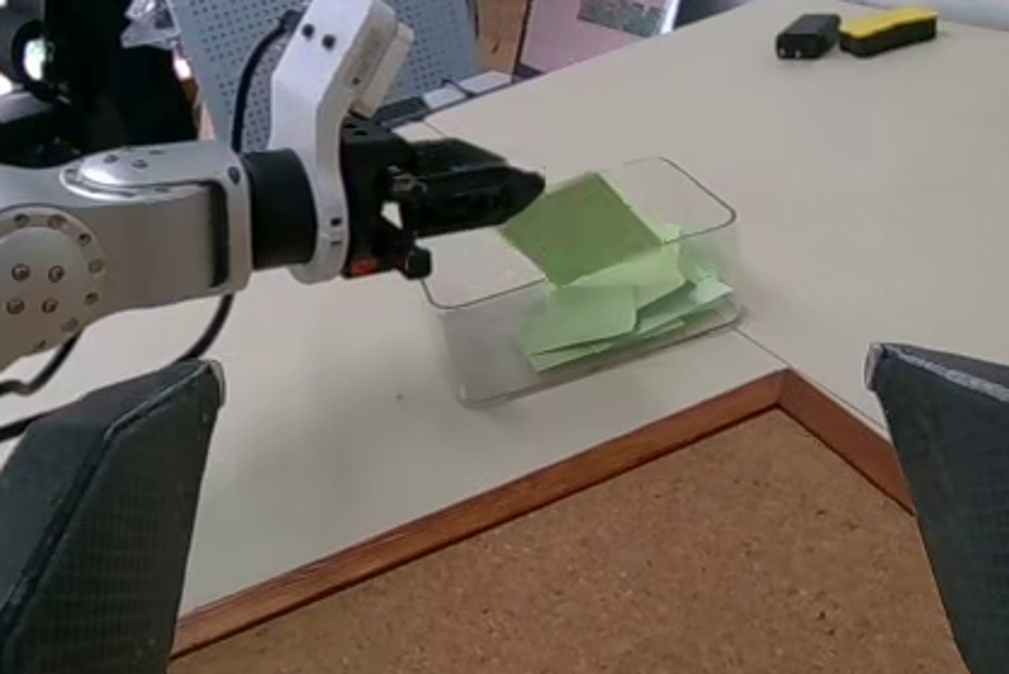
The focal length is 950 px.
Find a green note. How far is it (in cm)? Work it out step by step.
Pixel: (578, 230)
Endpoints: (540, 268), (624, 202)
Size in the image = √((624 - 540)² + (268 - 202)²) = 107 px
Actual size ≈ 5.2 cm
Distance = focal length × actual size / size in the image = 950 × 5.2 / 107 = 46.2 cm
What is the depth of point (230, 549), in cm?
37.5
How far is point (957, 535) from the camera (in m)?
0.085
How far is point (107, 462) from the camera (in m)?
0.074
